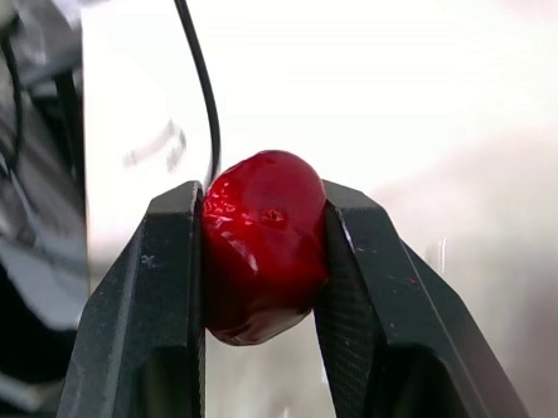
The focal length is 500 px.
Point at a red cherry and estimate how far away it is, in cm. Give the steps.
Position in the image: (263, 205)
Edges: (261, 151), (267, 339)
Size in the image = √((267 − 261)² + (339 − 151)²) = 188 px
Real size ≈ 3.1 cm
Distance = focal length × real size ÷ size in the image = 500 × 3.1 ÷ 188 = 8.2 cm
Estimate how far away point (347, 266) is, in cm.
6.9
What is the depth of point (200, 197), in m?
0.089
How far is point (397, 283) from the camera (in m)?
0.063
